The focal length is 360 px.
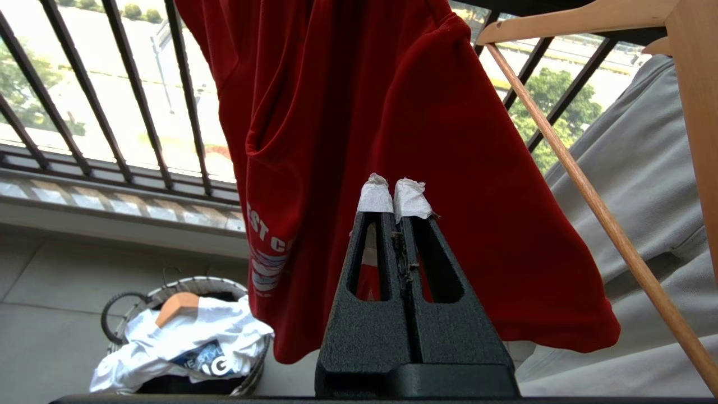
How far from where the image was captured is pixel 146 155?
3.712ft

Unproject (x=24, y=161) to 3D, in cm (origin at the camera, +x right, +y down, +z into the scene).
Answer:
(-108.2, -13.2, 115.0)

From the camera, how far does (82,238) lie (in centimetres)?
131.2

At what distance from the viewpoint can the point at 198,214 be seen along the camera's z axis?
117.5 centimetres

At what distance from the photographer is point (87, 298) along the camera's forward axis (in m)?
1.22

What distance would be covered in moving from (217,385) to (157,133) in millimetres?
708

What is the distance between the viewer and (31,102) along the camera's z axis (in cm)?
100.6

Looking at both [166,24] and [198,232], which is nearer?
[166,24]

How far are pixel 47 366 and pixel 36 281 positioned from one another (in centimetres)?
30.9

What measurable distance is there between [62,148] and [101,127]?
26.7 centimetres

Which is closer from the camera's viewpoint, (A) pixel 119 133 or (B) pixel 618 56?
(B) pixel 618 56

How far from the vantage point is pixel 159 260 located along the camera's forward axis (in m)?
1.33

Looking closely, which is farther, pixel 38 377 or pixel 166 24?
pixel 38 377

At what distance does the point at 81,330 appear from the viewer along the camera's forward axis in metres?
1.17

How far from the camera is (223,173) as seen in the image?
115.8 centimetres

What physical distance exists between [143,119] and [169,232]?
41.6 centimetres

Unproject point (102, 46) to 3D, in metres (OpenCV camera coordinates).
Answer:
(-0.616, -0.371, 0.856)
